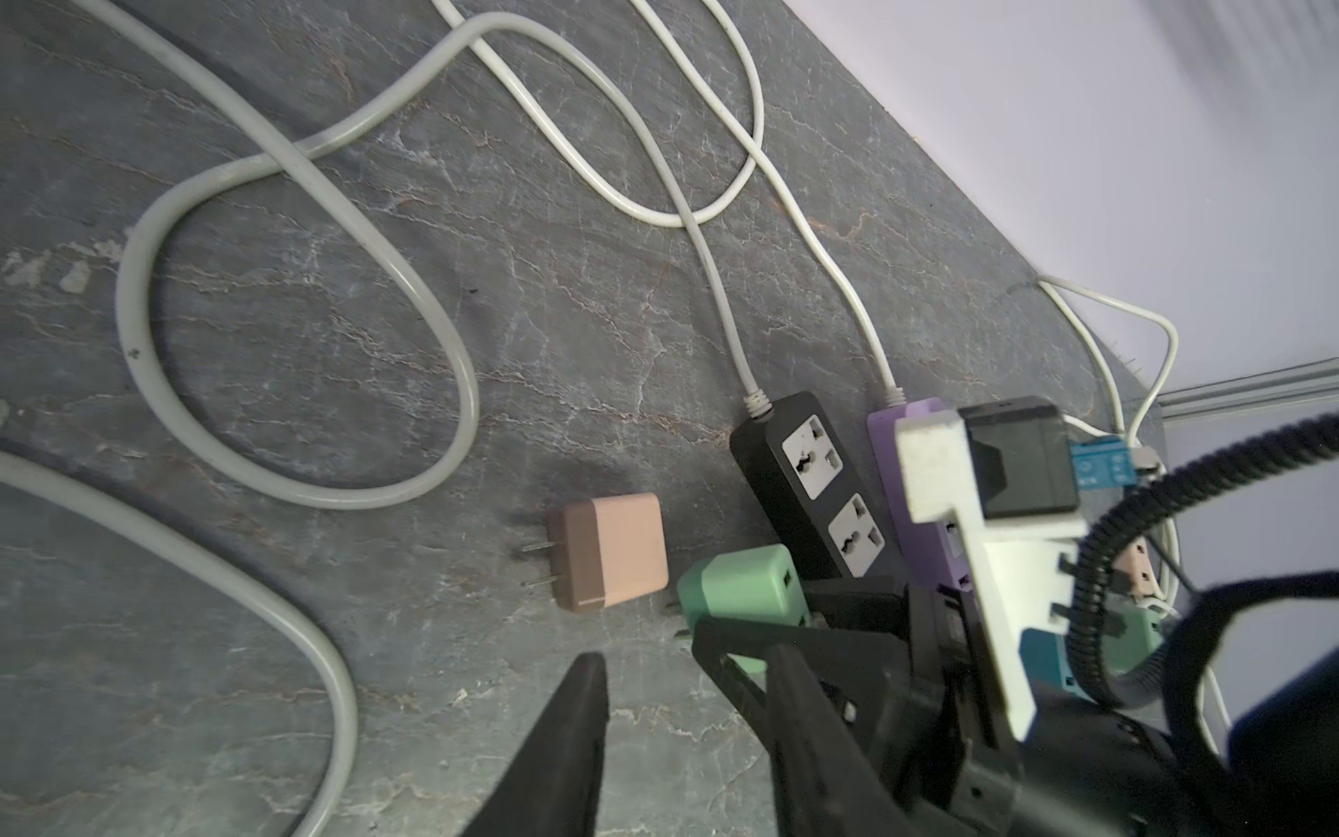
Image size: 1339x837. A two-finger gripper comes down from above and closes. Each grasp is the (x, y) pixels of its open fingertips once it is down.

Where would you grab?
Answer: [[588, 475], [600, 629]]

